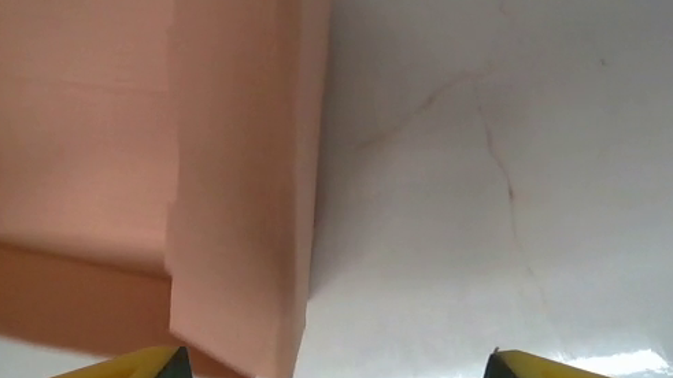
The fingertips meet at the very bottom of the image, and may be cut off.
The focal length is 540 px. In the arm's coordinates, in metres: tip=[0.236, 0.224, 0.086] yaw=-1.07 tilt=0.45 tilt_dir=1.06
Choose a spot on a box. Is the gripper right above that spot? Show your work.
Box: at (111, 17)
Going straight down, the gripper lands at: (393, 276)
Error right in the image ≈ -0.088 m
Error up in the image ≈ 0.078 m
Image right, in the arm's axes = (cos(yaw), sin(yaw)) = (cos(-1.07), sin(-1.07)) = (0.480, -0.877)
Image up, in the arm's axes = (-sin(yaw), cos(yaw)) = (0.877, 0.480)
Move = error right · image right + error up · image up = -0.088 · (0.480, -0.877) + 0.078 · (0.877, 0.480) = (0.026, 0.115) m
Goal = tip + move = (0.236, 0.224) + (0.026, 0.115) = (0.262, 0.339) m
Distance to move = √(0.026² + 0.115²) = 0.118 m
Lined up (within 0.02 m)? 0.118 ≥ 0.02, so no
